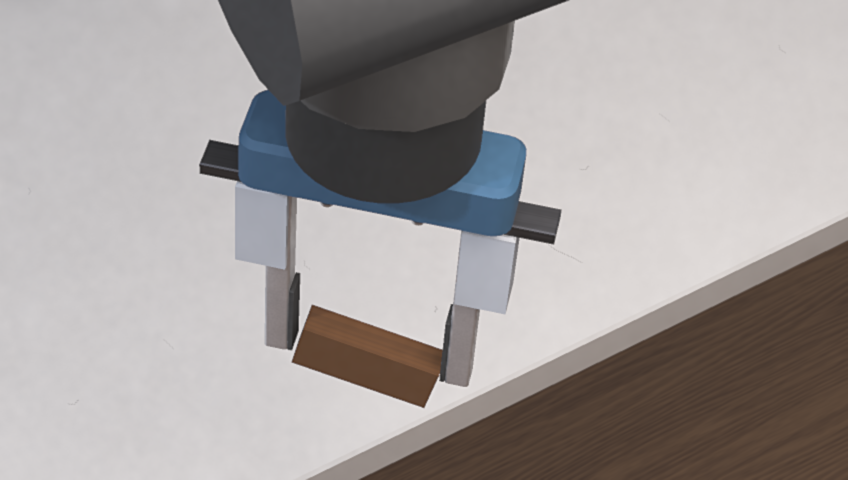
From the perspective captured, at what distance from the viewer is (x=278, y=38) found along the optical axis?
0.678 meters

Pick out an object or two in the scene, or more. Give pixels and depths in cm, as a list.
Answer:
- block (368,356): 86.9 cm

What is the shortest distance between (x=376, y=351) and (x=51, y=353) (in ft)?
1.058

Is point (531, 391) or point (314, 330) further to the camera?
point (531, 391)

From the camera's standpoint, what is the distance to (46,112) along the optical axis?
123.1cm

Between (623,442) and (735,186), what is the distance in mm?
661

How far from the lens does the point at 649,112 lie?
123.0cm

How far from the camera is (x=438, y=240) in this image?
117.9 centimetres

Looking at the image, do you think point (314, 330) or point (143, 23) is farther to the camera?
point (143, 23)

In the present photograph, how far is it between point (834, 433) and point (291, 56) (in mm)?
1244

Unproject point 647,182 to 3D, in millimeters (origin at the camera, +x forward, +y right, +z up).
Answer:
(1201, 122, 31)

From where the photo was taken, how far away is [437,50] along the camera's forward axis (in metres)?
0.705

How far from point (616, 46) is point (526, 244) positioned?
0.149 meters

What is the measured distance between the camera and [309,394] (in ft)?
3.686

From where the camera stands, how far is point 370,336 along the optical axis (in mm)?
871

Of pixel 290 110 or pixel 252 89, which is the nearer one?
pixel 290 110

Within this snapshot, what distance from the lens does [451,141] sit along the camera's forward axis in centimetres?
75.1

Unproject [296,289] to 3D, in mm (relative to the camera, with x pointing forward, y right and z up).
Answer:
(857, -50, -19)
